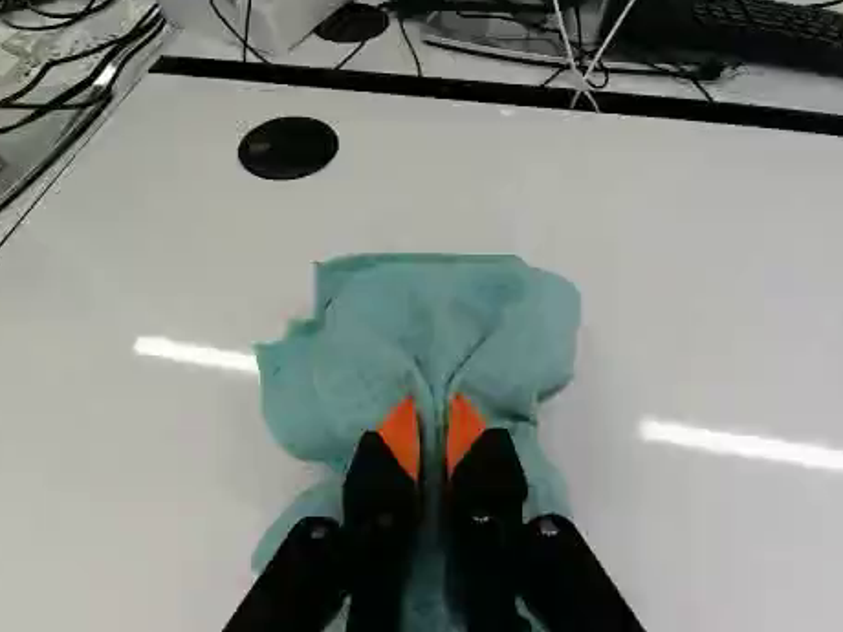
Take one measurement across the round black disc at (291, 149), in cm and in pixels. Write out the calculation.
Actual span ~ 8.9 cm
Endpoints: (239, 149), (338, 149)
Span in pixels = 338 - 239 = 99 px
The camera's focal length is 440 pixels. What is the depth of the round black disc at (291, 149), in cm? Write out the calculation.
Distance = focal length * actual span / span in pixels = 440 * 8.9 / 99 = 39.6 cm
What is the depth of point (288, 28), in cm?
45.5
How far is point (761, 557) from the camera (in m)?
0.229
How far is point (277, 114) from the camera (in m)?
0.422
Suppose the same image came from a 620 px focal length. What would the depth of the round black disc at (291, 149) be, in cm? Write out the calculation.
Distance = focal length * actual span / span in pixels = 620 * 8.9 / 99 = 55.7 cm
